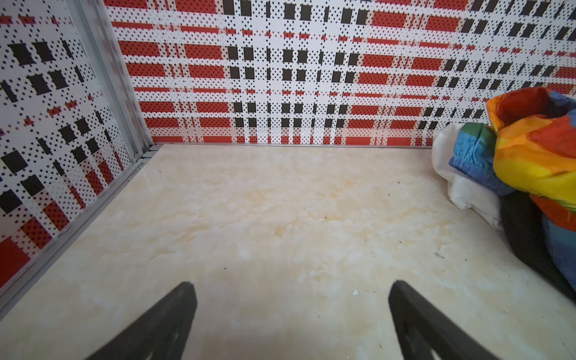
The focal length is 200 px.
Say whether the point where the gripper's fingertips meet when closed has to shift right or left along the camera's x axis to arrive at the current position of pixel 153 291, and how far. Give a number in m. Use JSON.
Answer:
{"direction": "left", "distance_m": 0.139}

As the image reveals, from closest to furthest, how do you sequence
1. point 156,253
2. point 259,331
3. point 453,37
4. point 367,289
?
1. point 259,331
2. point 367,289
3. point 156,253
4. point 453,37

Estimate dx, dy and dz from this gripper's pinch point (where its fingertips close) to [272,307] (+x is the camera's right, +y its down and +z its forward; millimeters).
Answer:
(-18, 66, 102)

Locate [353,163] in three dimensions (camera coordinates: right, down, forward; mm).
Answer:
(128, -28, 418)

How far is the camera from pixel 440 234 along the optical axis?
0.916 feet

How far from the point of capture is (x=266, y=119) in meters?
0.490

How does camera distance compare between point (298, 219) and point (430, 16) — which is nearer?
point (298, 219)

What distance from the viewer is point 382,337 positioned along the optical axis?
180 millimetres

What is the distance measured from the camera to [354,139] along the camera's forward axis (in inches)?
21.28

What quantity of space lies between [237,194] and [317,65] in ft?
1.013

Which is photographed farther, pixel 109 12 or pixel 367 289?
pixel 109 12

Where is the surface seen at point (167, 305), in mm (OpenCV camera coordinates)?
(-48, 46, 78)

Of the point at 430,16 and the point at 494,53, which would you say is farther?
the point at 494,53

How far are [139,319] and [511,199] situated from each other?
1.358ft

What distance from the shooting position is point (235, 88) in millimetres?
442

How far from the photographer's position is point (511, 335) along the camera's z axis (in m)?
0.187

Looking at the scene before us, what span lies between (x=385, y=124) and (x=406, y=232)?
1.088ft

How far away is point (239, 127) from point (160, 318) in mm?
458

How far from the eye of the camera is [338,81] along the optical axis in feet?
1.496

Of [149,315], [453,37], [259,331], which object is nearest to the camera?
[149,315]

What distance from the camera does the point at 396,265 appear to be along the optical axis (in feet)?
0.781

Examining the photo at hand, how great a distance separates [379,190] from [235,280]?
0.870 ft

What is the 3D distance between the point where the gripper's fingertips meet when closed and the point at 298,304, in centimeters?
12.4

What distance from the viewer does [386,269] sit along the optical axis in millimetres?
234

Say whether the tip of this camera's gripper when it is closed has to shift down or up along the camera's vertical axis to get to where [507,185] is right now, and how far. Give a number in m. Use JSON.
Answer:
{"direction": "up", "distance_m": 0.041}

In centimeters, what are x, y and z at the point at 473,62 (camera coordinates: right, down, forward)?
(41.1, -24.5, 45.4)

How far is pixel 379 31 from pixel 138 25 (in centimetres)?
45.6
